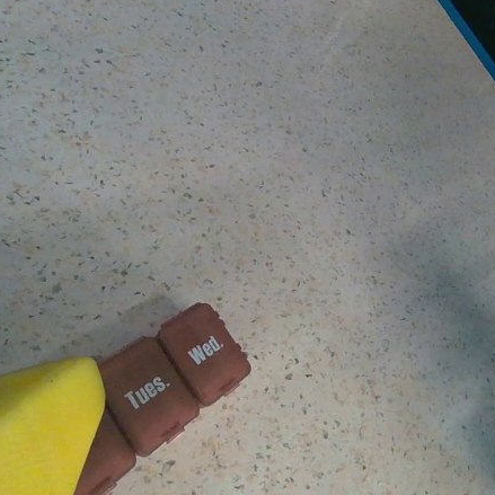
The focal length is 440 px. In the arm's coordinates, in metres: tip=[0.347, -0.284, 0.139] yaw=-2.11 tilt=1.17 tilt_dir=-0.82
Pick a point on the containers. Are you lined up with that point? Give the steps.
Containers: at (177, 388)
Going straight down, the gripper lands at: (169, 445)
Gap right in the picture ~ -0.002 m
Gap up in the picture ~ 0.020 m
Picture right, in the arm's axes = (cos(yaw), sin(yaw)) = (cos(-2.11), sin(-2.11)) = (-0.513, -0.858)
Picture up, in the arm's axes = (-sin(yaw), cos(yaw)) = (0.858, -0.513)
Move = gap right * picture right + gap up * picture up = -0.002 * (-0.513, -0.858) + 0.020 * (0.858, -0.513) = (0.018, -0.009) m
Goal = tip + move = (0.347, -0.284) + (0.018, -0.009) = (0.365, -0.293) m
Distance to move = sqrt(0.018**2 + (-0.009)**2) = 0.02012 m
Lined up (within 0.02 m)? 0.02012 >= 0.02, so no
